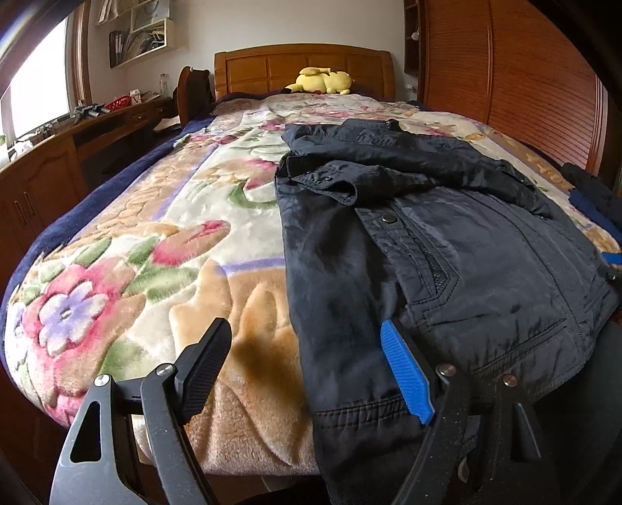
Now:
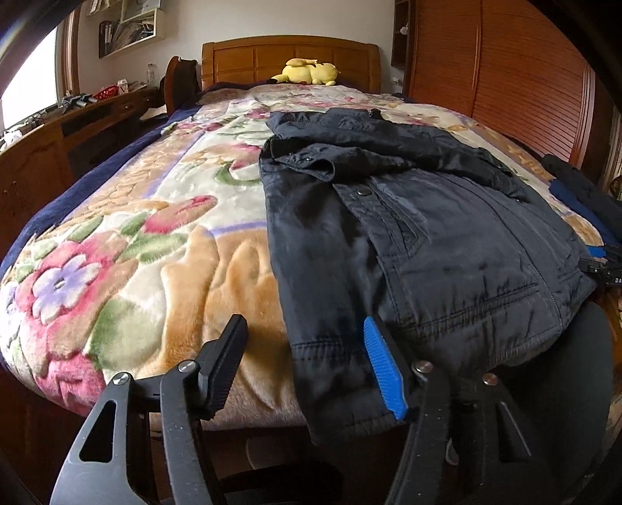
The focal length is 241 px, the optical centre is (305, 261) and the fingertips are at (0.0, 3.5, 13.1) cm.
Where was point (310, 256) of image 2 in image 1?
[334, 309]
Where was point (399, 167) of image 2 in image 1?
[423, 186]
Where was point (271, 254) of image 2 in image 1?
[289, 301]
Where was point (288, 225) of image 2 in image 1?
[308, 266]
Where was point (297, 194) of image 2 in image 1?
[317, 224]
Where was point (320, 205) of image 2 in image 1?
[342, 238]
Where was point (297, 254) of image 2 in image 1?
[320, 306]
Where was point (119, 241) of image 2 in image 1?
[126, 270]
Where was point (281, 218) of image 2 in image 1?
[300, 258]
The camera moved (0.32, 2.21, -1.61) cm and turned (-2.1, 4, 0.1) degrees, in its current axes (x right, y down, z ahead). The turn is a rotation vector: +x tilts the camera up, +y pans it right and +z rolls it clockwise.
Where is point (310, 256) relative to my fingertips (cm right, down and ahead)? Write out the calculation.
Match in image 1: (334, 309)
Lens distortion: small
Corrected for the turn = (334, 309) rotated by (2.1, -4, -0.1) degrees = (317, 300)
Parallax in y = 300 − 256 = 44 px
Pixels from centre = 300 − 261 = 39 px
Depth = (focal length × move down − pixels from centre × move ahead) ÷ parallax = (241 × 2.21 − 39 × (-1.61)) ÷ 44 = (532.61 − (-62.79)) ÷ 44 = 595.4 ÷ 44 = 13.5 cm
Right of the camera = (x − centre x) × depth ÷ focal length = (310 − 305) × 13.5 ÷ 241 = 0.3 cm
Down from the camera = (y − centre y) × depth ÷ focal length = (256 − 261) × 13.5 ÷ 241 = -0.3 cm
Offset = (right, down, depth) − fingertips = (0.3, -0.3, 13.5) − (0.0, 3.5, 13.1) = (0.3, -3.8, 0.4) cm
Between the fingers? no
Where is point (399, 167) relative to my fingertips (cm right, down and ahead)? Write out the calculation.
Match in image 1: (423, 186)
Lens distortion: too large to triangulate
Depth ≈ 29.2 cm
Right of the camera ≈ 12.8 cm
Down from the camera ≈ -12.9 cm
Offset = (right, down, depth) − fingertips = (12.8, -12.9, 29.2) − (0.0, 3.5, 13.1) = (12.8, -16.4, 16.1) cm
Between the fingers? no
